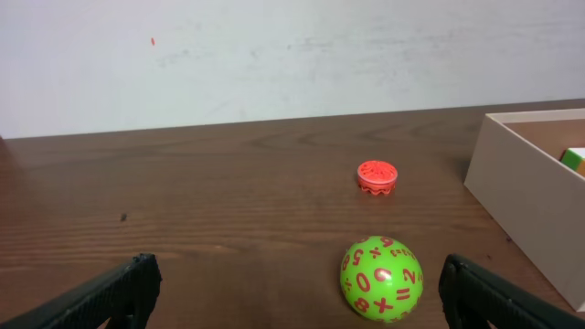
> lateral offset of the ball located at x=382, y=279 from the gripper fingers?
2.5 in right
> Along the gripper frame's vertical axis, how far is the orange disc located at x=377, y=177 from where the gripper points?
4.4 in down
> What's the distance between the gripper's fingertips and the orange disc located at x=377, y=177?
Around 12.1 in
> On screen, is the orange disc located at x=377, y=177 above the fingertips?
Yes
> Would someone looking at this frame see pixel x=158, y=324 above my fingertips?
No
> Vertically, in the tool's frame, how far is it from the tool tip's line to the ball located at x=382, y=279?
3.7 in down
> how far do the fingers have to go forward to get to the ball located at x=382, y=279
Around 3.3 in
